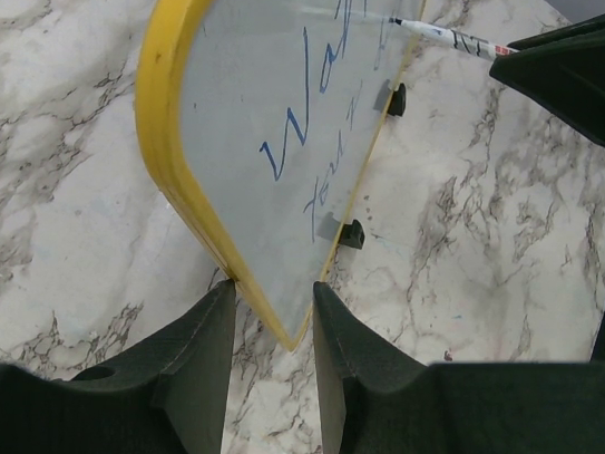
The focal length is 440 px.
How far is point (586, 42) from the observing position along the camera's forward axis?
0.772 ft

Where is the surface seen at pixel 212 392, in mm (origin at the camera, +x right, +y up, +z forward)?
(-20, -37, 96)

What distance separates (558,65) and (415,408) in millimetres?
278

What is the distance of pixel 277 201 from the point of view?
166 mm

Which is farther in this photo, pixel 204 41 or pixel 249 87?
pixel 249 87

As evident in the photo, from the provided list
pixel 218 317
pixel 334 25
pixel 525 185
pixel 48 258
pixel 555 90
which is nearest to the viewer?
pixel 218 317

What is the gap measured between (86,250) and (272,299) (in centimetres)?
17.9

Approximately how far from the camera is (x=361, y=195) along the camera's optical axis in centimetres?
39.0

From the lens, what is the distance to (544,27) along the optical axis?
527 mm

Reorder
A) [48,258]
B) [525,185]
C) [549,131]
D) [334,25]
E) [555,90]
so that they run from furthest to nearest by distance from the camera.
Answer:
[549,131] > [525,185] > [48,258] > [555,90] > [334,25]

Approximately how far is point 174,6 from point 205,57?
12 mm

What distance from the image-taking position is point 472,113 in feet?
1.50

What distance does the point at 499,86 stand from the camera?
1.567ft

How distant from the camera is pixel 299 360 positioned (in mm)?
336

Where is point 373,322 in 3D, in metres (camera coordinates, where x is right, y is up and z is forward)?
(0.059, -0.080, 0.363)

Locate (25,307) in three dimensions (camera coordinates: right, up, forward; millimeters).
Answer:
(-188, -54, 288)

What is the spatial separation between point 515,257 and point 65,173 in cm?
40.3

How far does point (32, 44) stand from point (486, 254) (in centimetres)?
42.7

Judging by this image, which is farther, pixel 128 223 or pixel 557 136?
pixel 557 136

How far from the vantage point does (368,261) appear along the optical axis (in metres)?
0.38

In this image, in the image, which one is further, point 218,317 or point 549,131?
point 549,131

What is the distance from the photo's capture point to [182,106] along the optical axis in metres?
0.09

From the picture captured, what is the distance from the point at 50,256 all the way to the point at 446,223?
1.085 ft
